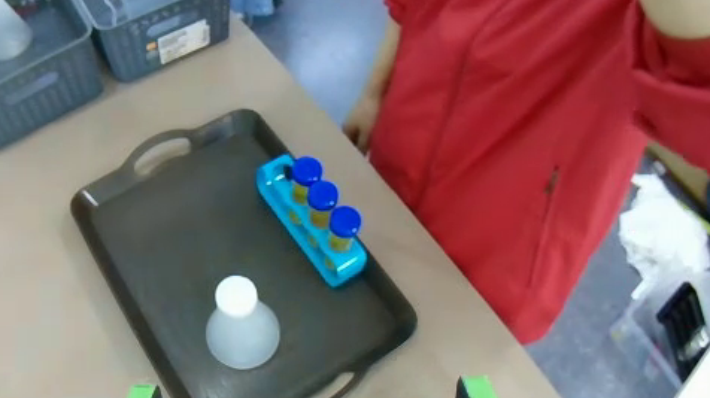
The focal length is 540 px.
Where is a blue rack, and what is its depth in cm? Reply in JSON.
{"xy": [336, 267], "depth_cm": 61.1}
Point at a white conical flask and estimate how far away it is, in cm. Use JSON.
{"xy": [8, 32], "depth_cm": 76.2}
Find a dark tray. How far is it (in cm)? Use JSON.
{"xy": [173, 222], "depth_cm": 68.0}
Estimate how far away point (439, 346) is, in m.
0.628
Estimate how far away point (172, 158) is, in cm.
72.4
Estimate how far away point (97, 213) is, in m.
0.680
